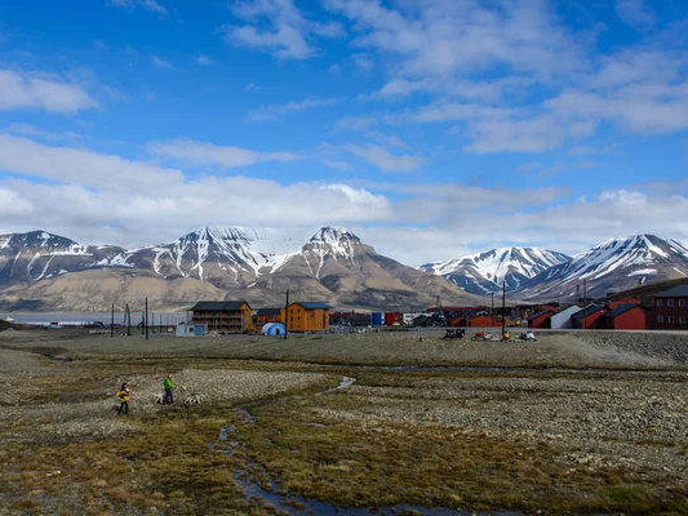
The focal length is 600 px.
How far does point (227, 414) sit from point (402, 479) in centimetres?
1555

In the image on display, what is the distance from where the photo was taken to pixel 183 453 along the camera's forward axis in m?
24.2

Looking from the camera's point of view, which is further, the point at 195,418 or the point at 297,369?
the point at 297,369

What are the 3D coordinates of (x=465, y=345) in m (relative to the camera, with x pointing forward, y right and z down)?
(77.66, 15.57, 11.22)

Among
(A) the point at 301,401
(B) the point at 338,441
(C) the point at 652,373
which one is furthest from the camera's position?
(C) the point at 652,373

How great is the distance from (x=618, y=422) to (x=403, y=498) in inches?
608

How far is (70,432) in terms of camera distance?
27.6 metres

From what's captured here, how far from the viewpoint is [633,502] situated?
59.5 feet

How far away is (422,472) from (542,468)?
4273mm

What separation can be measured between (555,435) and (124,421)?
69.3 ft

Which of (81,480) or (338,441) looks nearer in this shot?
(81,480)

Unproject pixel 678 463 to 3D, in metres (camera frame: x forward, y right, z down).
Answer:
(21.87, 11.98, 7.39)

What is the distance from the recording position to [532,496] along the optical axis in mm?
18869

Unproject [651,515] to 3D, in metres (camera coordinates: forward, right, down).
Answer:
(17.28, 8.71, 7.32)

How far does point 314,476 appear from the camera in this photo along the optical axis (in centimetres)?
2117

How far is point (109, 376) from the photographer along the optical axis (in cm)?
5423

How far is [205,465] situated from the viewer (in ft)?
74.1

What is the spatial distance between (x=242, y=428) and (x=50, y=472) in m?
10.1

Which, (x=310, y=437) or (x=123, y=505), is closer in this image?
(x=123, y=505)

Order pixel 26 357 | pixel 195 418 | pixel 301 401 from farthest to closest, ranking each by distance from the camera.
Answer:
pixel 26 357 > pixel 301 401 > pixel 195 418

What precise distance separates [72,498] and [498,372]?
145 feet

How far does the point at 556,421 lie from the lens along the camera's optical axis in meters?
30.2

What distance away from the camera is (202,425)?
30342 millimetres
